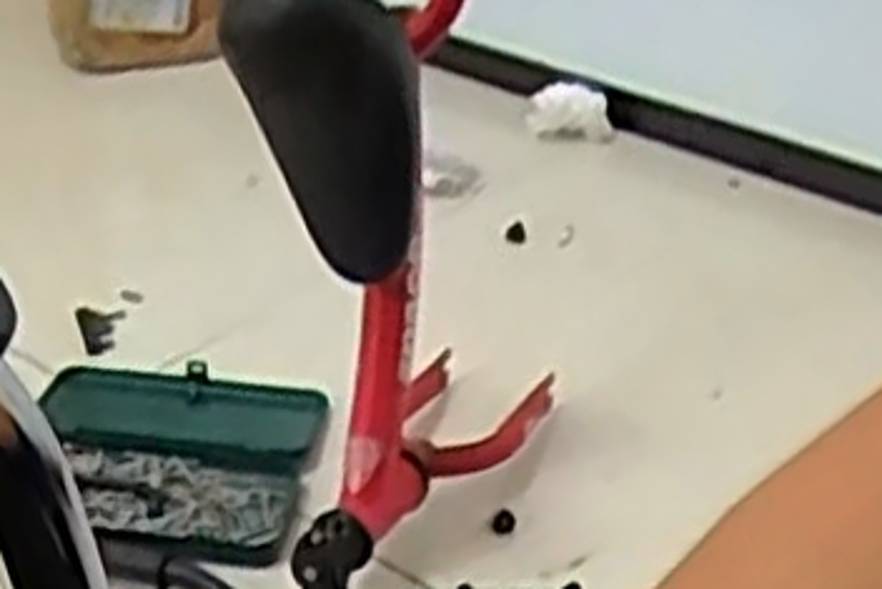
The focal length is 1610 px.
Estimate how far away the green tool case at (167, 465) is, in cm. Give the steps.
Opposite edges: (40, 405), (329, 405)
Physical span ≈ 24.3 cm
Span in the image = 329 - 40 = 289 px
Depth = focal length · physical span / span in the image = 1610 · 24.3 / 289 = 135.4 cm
